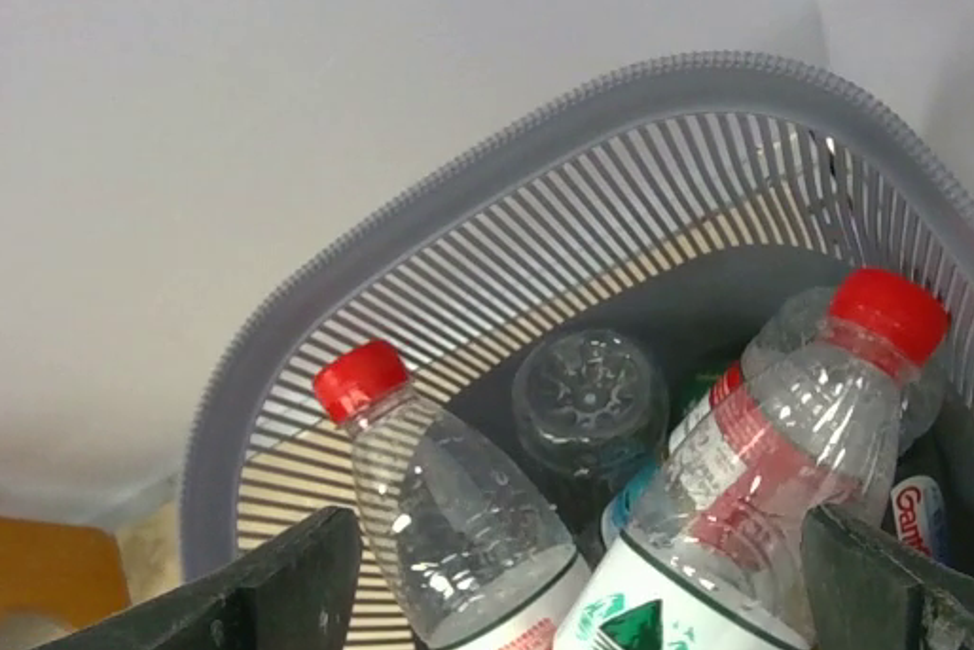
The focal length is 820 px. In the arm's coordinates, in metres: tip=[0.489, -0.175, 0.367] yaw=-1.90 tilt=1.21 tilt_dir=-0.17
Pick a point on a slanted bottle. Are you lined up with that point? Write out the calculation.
Slanted bottle: at (719, 613)
Going straight down, the gripper lands at: (699, 565)
Gap right in the image ≈ 0.005 m
Gap up in the image ≈ -0.013 m
Image right, in the arm's axes = (cos(yaw), sin(yaw)) = (cos(-1.90), sin(-1.90)) = (-0.323, -0.946)
Image up, in the arm's axes = (-sin(yaw), cos(yaw)) = (0.946, -0.323)
Move = gap right × image right + gap up × image up = 0.005 × (-0.323, -0.946) + (-0.013) × (0.946, -0.323) = (-0.014, -0.001) m
New position = tip + move = (0.489, -0.175) + (-0.014, -0.001) = (0.475, -0.176) m
Length of the move = √((-0.014)² + (-0.001)²) = 0.014 m
Lined up (within 0.02 m)? 0.014 < 0.02, so yes
